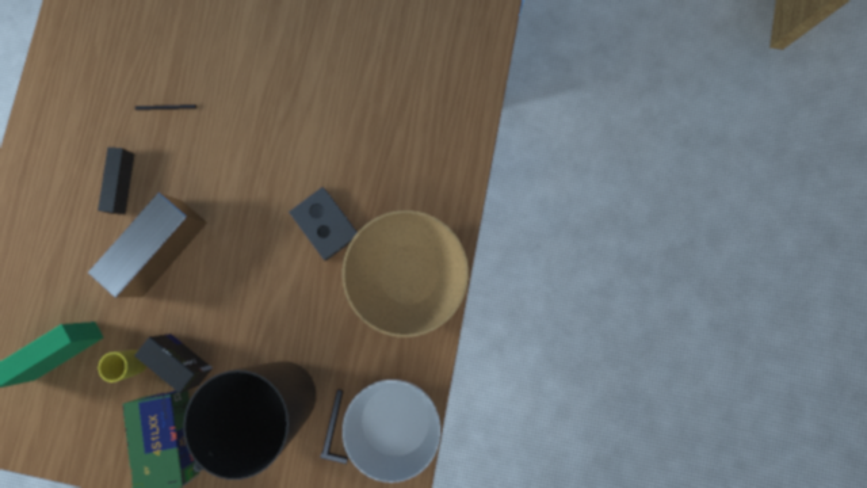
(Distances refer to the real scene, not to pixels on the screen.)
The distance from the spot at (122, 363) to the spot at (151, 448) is 0.107 m.
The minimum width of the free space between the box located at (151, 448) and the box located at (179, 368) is 0.010 m.
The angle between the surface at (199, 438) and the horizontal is 87 deg.
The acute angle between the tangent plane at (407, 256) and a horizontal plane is 0 deg.
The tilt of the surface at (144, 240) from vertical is 90 deg.
